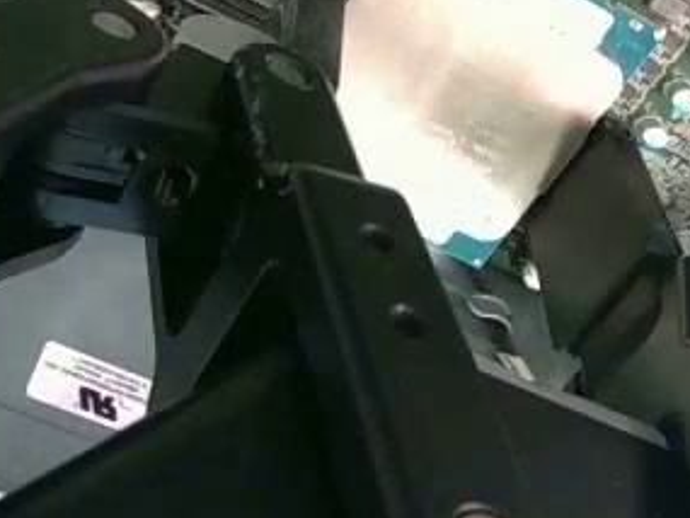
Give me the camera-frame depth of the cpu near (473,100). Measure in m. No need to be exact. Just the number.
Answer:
0.14
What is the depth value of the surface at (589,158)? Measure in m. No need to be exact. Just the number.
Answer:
0.14
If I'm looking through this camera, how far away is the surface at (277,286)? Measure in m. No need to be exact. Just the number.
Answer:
0.09
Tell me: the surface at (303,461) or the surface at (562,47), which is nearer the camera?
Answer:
surface at (303,461)
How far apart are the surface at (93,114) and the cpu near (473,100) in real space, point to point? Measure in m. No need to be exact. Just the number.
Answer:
0.06
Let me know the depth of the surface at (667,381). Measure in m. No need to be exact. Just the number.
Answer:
0.10
